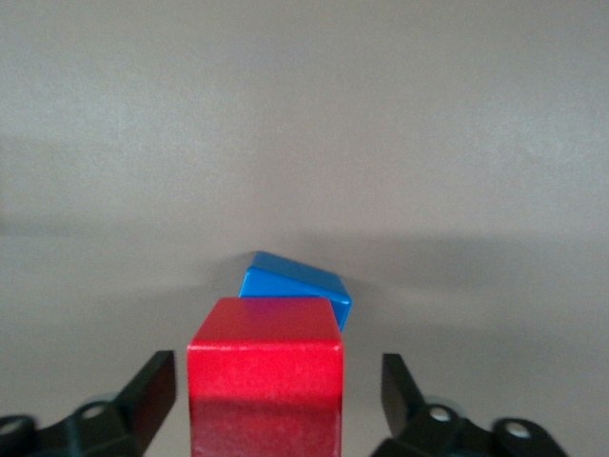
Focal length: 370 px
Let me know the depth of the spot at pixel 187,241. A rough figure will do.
The camera is 0.21 m from the spot at pixel 187,241.
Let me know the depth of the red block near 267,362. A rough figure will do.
The camera is 0.12 m from the red block near 267,362.
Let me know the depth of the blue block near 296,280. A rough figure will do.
The camera is 0.17 m from the blue block near 296,280.
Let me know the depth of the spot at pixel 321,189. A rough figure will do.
The camera is 0.21 m from the spot at pixel 321,189.
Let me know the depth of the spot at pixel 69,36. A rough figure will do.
The camera is 0.19 m from the spot at pixel 69,36.
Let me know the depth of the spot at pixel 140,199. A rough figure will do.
The camera is 0.20 m from the spot at pixel 140,199.
